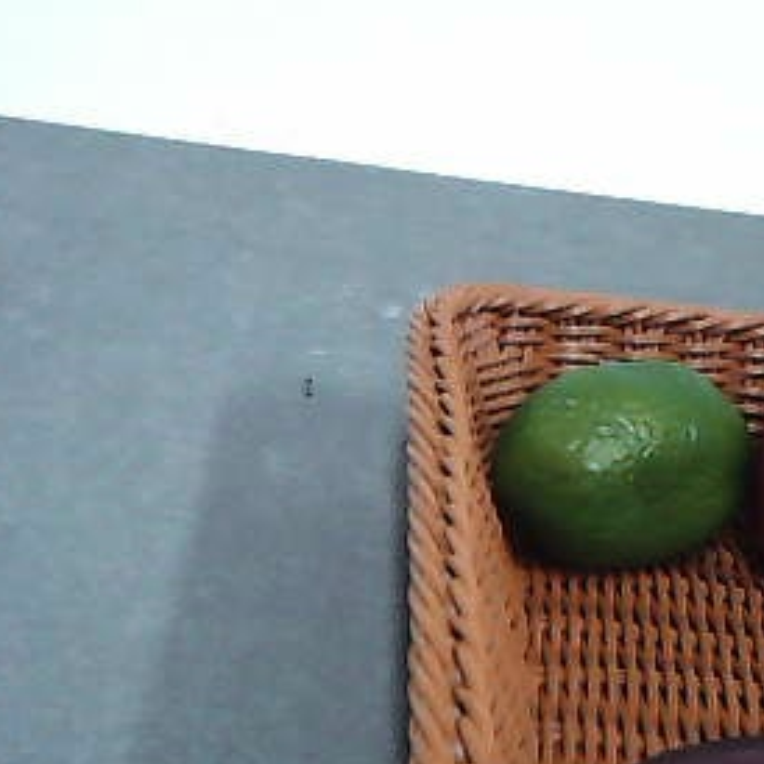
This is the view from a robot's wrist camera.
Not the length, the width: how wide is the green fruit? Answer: 7.3 cm
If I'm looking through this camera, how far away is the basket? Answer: 32.2 cm
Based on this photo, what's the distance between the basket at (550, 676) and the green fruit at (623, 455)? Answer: 6.2 cm
